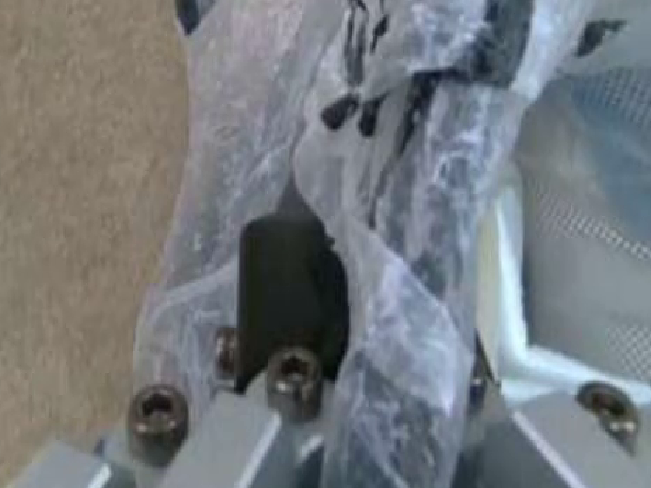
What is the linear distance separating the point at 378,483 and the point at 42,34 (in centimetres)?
38.6

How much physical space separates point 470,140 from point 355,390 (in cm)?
3.2

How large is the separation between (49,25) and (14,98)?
1.72 inches

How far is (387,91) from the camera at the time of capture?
0.362 ft

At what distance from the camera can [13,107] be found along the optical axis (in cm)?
39.6

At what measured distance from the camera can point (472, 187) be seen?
0.101 m

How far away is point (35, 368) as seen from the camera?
380 millimetres

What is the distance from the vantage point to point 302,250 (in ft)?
0.408

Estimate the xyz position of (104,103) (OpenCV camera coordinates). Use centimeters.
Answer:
(-14.3, -6.8, 42.5)

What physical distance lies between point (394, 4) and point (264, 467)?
0.059 m

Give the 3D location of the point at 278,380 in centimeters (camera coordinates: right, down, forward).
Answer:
(-0.8, 1.6, 10.5)

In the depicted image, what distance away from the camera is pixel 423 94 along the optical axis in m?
0.105

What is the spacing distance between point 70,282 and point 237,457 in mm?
339

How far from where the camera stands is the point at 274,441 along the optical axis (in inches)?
3.56

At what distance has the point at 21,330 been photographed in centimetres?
38.0

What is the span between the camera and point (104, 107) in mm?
424

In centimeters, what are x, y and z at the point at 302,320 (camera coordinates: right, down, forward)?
(-0.4, 1.0, 11.8)

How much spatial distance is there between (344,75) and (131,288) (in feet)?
1.034
